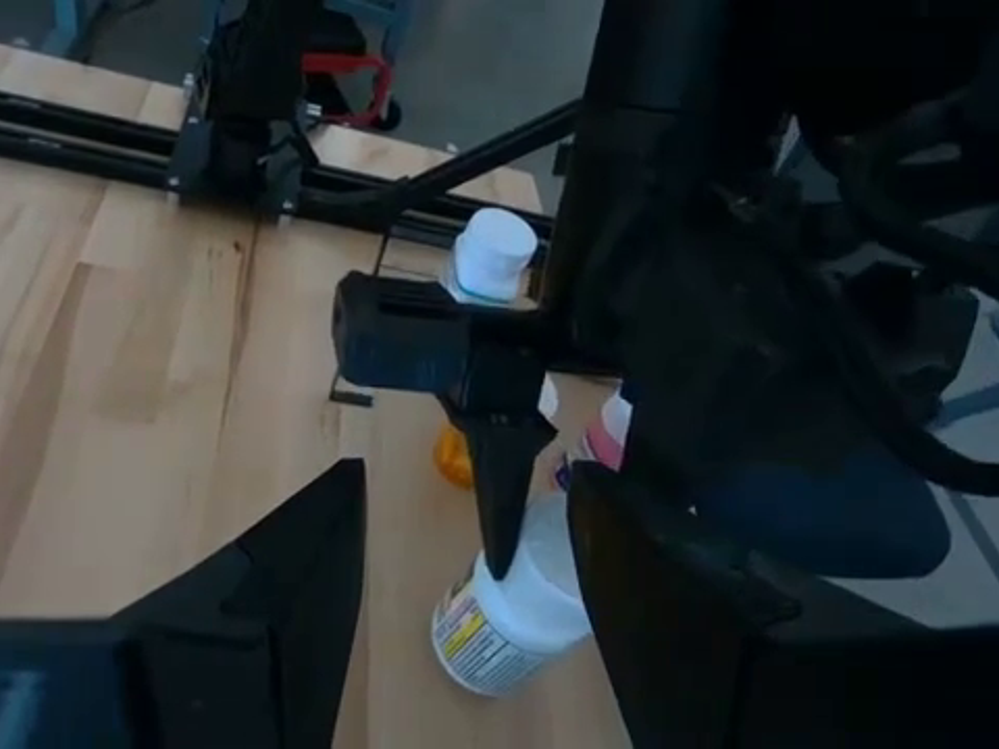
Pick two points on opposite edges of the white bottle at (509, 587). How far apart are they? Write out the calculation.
Physical span ≈ 4.5 cm
Edges: (478, 555), (567, 648)
Span in pixels = √((567 − 478)² + (648 − 555)²) = 129 px
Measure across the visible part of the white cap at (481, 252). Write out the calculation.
Physical span ≈ 4.2 cm
Edges: (456, 242), (522, 270)
Span in pixels = √((522 − 456)² + (270 − 242)²) = 72 px
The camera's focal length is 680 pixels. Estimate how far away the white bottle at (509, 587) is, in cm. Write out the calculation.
Distance = focal length × physical span / span in pixels = 680 × 4.5 / 129 = 23.7 cm
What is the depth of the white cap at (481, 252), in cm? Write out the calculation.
Distance = focal length × physical span / span in pixels = 680 × 4.2 / 72 = 39.7 cm
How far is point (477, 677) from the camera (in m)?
0.278
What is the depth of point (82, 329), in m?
0.536
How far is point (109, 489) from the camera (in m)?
0.461
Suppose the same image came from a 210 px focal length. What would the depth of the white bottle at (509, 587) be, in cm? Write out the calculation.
Distance = focal length × physical span / span in pixels = 210 × 4.5 / 129 = 7.3 cm
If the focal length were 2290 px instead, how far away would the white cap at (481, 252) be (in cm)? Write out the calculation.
Distance = focal length × physical span / span in pixels = 2290 × 4.2 / 72 = 133.6 cm
